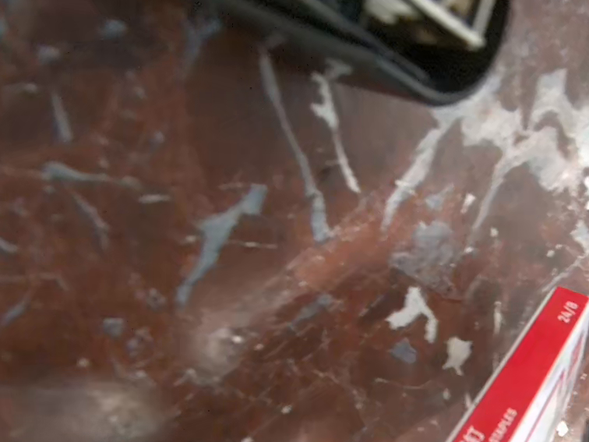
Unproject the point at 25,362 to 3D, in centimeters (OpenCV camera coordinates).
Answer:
(-3.5, 1.9, 8.2)

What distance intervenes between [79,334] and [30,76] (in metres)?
0.032

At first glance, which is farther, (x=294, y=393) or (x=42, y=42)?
(x=294, y=393)

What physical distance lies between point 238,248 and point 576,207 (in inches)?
4.21

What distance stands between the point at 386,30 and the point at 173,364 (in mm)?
59

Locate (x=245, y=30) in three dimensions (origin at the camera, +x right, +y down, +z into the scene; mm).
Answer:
(-6, -26, 88)

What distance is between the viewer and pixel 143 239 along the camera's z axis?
87mm

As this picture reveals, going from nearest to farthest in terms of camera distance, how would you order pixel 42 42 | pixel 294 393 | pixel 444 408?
1. pixel 42 42
2. pixel 294 393
3. pixel 444 408

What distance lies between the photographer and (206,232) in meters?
0.091

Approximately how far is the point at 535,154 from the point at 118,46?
0.097m

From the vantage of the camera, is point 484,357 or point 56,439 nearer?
point 56,439

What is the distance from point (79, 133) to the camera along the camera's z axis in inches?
3.17

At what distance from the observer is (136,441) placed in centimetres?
9.2

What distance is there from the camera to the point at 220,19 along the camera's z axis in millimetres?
86

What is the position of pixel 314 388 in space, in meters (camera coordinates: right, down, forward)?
(0.004, 0.033, 0.109)

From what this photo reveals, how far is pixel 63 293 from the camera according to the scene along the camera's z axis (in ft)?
0.273

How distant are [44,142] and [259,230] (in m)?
0.032

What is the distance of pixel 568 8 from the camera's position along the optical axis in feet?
0.406

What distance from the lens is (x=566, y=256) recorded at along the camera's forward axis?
0.148 meters

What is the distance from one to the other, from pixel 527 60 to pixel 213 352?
93 millimetres

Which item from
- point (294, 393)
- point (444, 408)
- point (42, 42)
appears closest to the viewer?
point (42, 42)

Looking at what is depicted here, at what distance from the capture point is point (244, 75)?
3.53 inches
